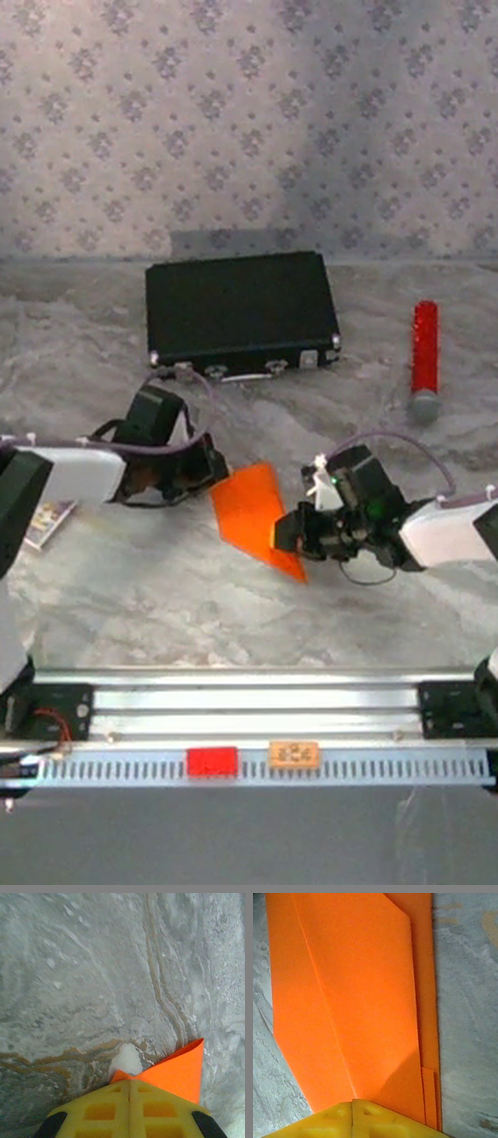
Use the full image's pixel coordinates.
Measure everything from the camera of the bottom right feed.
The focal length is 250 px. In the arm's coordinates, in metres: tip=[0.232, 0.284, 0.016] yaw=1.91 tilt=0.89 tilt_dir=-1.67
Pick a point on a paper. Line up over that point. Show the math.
Paper: pixel (349, 992)
Going straight down, the gripper lands at: (362, 1109)
Gap right in the image ≈ -0.001 m
Gap up in the image ≈ 0.044 m
Image right, in the arm's axes = (cos(yaw), sin(yaw)) = (cos(1.91), sin(1.91)) = (-0.333, 0.943)
Image up, in the arm's axes = (-sin(yaw), cos(yaw)) = (-0.943, -0.333)
Move = gap right · image right + gap up · image up = -0.001 · (-0.333, 0.943) + 0.044 · (-0.943, -0.333) = (-0.041, -0.016) m
Target = tip + move = (0.232, 0.284) + (-0.041, -0.016) = (0.191, 0.268) m
Length of the move = √((-0.041)² + (-0.016)²) = 0.044 m
Lined up before moving (within 0.02 m)? 0.044 ≥ 0.02, so no
